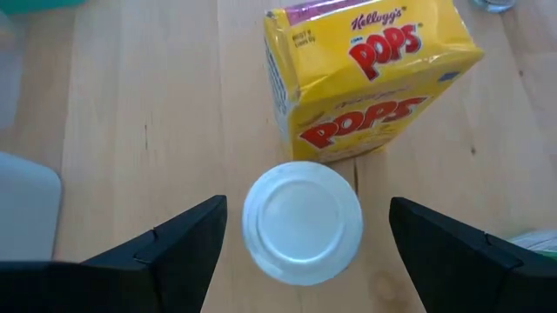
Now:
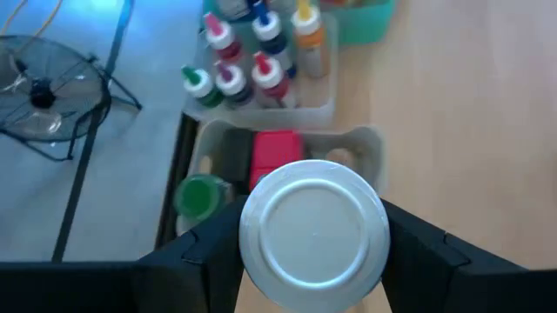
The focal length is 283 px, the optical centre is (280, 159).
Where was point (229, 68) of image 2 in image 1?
out of view
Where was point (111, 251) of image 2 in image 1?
out of view
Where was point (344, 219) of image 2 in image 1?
moved
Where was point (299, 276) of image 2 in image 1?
moved
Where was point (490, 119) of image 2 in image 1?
[208, 96]
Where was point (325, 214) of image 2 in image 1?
moved
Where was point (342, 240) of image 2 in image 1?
moved
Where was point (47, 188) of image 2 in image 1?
out of view
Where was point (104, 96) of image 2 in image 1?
out of view
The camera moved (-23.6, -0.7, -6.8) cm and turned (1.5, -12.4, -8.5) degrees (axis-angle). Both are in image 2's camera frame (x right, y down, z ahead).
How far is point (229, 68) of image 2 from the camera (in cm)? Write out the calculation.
Same point in image 1: out of view, so can't triangulate
Depth ≈ 30.5 cm
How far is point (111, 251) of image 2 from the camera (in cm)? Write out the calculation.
Same point in image 1: out of view, so can't triangulate
Depth ≈ 135.8 cm
